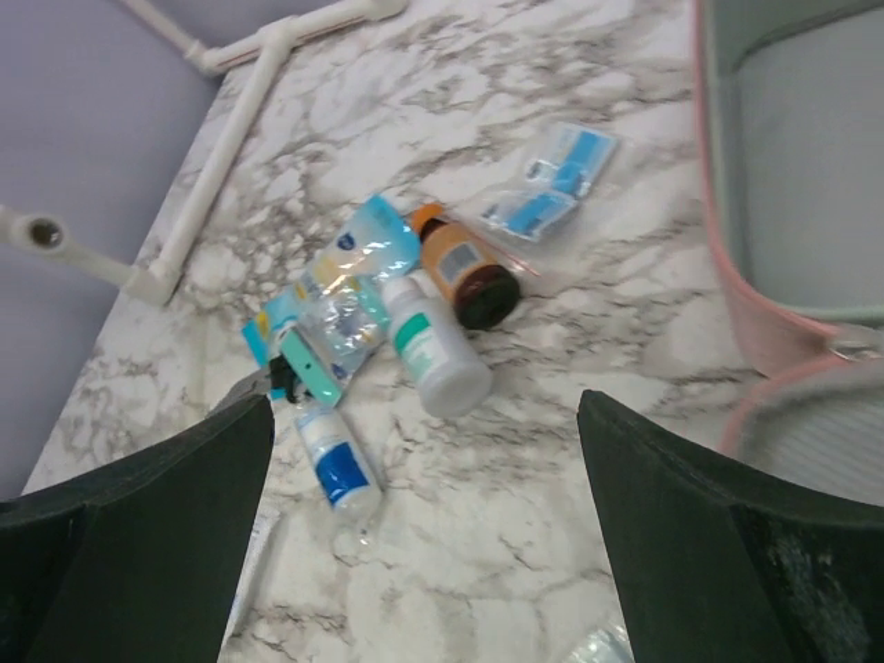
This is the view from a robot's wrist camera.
Need the blue-white bottle's length. No need to be exact. 9 centimetres.
For a two-finger grasp, how wide is the blue-white bottle? No need to be exact. 3 centimetres.
What's the depth of the blue-white bottle in this frame? No need to be exact. 34 centimetres.
Could you estimate how far the orange cap is from the camera? No need to be exact. 38 centimetres.
